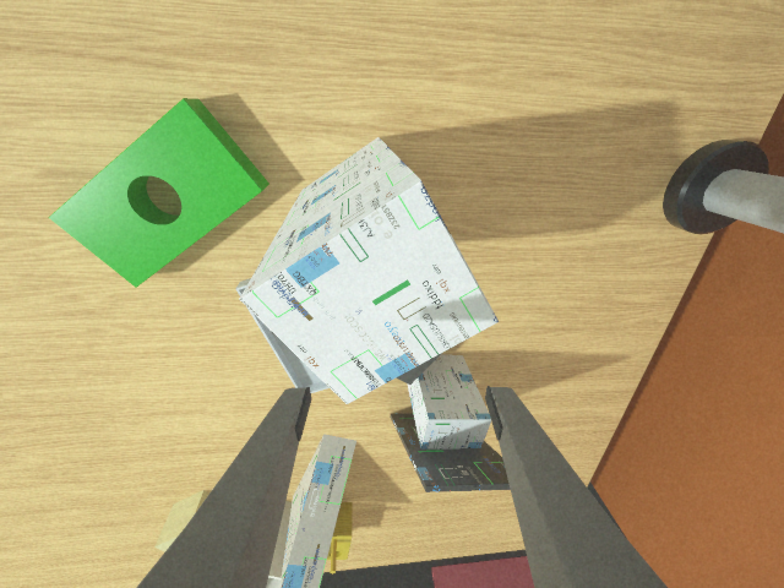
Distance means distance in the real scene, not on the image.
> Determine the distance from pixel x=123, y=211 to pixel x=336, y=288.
~24.8 cm
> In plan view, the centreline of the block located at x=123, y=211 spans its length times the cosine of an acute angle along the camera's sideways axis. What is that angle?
~33°
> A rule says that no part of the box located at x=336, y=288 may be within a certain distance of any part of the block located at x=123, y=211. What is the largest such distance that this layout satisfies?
~2.8 cm
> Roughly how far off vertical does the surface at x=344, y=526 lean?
~0°
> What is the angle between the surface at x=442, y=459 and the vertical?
~31°
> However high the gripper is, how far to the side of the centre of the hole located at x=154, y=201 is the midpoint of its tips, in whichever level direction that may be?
~17.0 cm
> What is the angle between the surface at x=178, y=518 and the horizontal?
~90°
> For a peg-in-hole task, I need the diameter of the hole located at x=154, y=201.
~3.9 cm
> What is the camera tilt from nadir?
~29°
